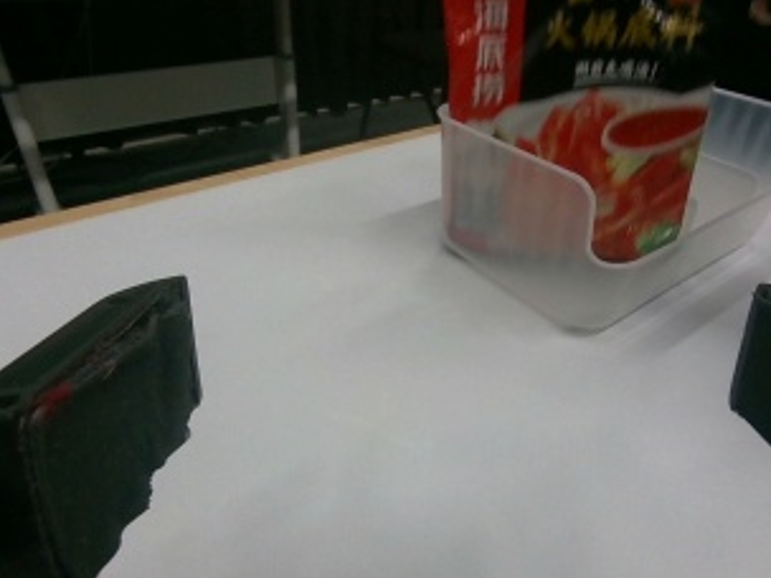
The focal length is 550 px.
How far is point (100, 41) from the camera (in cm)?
165.1
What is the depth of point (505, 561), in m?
0.20
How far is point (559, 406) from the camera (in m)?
0.26
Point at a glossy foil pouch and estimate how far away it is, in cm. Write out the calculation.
Position in the image: (582, 64)
Endpoints: (457, 119), (703, 119)
Apparent size = 703 − 457 = 246 px
Physical size ≈ 13.2 cm
Depth = focal length × physical size / apparent size = 550 × 13.2 / 246 = 29.5 cm
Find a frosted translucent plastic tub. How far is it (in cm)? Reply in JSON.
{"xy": [518, 204], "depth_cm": 29.2}
